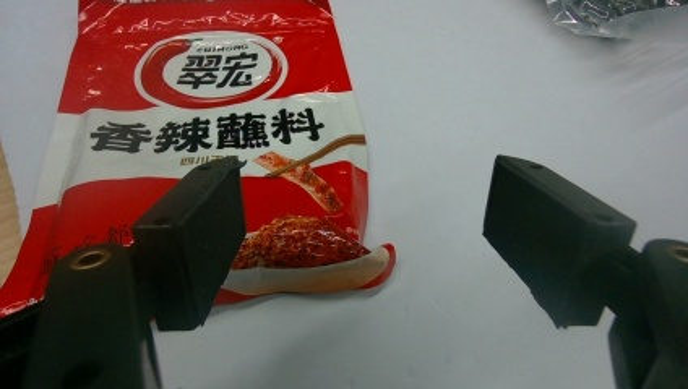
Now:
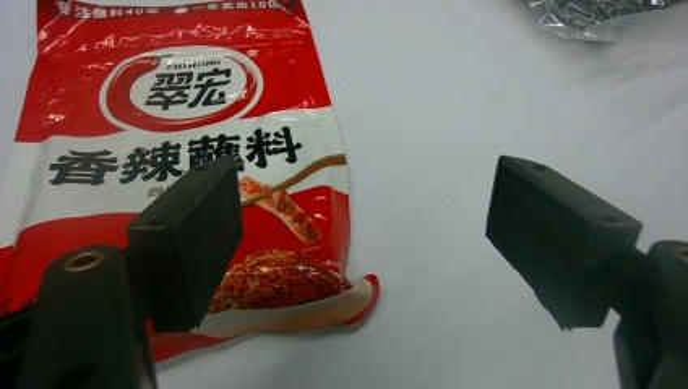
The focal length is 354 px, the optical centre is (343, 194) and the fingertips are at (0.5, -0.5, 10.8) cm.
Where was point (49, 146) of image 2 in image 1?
[88, 118]
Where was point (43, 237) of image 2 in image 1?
[85, 196]
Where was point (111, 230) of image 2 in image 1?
[146, 194]
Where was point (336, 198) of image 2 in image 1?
[356, 173]
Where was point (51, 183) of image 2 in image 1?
[92, 149]
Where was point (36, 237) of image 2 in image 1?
[79, 196]
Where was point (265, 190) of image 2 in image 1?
[289, 164]
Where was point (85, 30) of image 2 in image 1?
[121, 14]
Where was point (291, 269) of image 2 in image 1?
[314, 232]
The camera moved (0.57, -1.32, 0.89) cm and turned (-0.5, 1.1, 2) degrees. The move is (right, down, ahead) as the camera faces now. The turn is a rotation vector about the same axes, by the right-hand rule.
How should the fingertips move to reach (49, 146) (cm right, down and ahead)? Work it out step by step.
Match in image 1: (88, 118)
Lens distortion: small
With the camera's turn undone = (88, 118) rotated by (0.5, -1.1, -2) degrees = (74, 123)
Disparity in x = 74 - 49 = 25 px
Pixels from centre = 74 - 343 = -269 px
Depth = (focal length · move right - pixels from centre · move ahead) / disparity = (354 · 0.57 - (-269) · 0.89) / 25 = (201.78 - (-239.41)) / 25 = 441.19 / 25 = 17.6 cm
Right of the camera ≈ -14.8 cm
Down from the camera ≈ -2.4 cm
From the fingertips = (right, down, depth) - fingertips = (-14.8, -2.4, 17.6) - (0.5, -0.5, 10.8) = (-15.3, -1.9, 6.8) cm
Is that point where the fingertips would close? no
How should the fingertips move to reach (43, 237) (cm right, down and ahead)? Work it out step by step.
Match in image 1: (85, 196)
Lens distortion: small
With the camera's turn undone = (85, 196) rotated by (0.5, -1.1, -2) degrees = (75, 202)
Disparity in y = 202 - 237 = -35 px
Pixels from centre = 202 - 194 = 8 px
Depth = (focal length · move down - pixels from centre · move ahead) / disparity = (354 · (-1.32) - 8 · 0.89) / (-35) = (-467.28 - 7.12) / (-35) = -474.4 / (-35) = 13.6 cm
Right of the camera ≈ -11.7 cm
Down from the camera ≈ 1.7 cm
From the fingertips = (right, down, depth) - fingertips = (-11.7, 1.7, 13.6) - (0.5, -0.5, 10.8) = (-12.2, 2.2, 2.8) cm
Is that point where the fingertips would close? no
